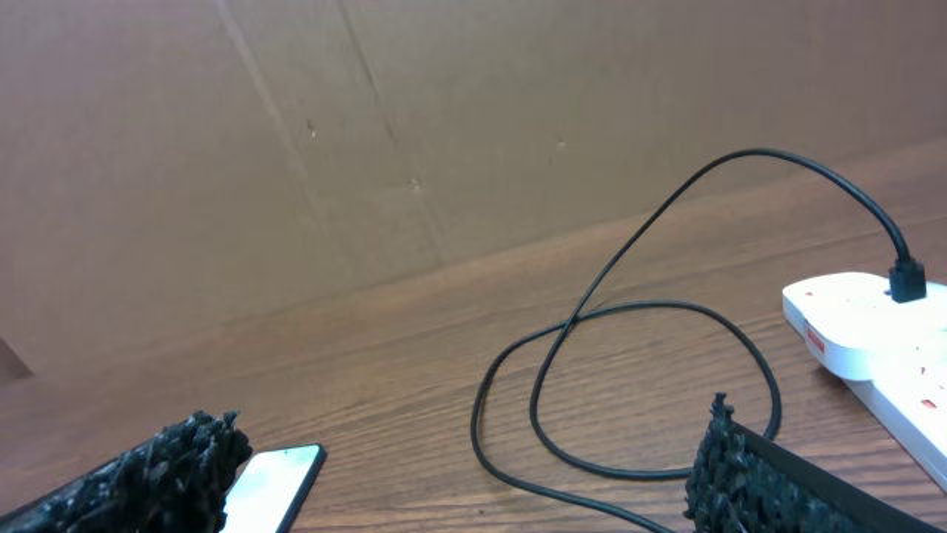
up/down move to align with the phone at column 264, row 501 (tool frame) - down by 24.7 centimetres
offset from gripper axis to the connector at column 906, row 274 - right by 23.0 centimetres; down by 3.8 centimetres
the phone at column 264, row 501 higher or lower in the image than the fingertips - lower
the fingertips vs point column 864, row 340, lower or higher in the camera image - lower
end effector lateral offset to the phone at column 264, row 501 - left by 15.9 centimetres
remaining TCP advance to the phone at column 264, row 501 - 18.5 centimetres
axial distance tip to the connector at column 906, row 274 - 15.7 centimetres
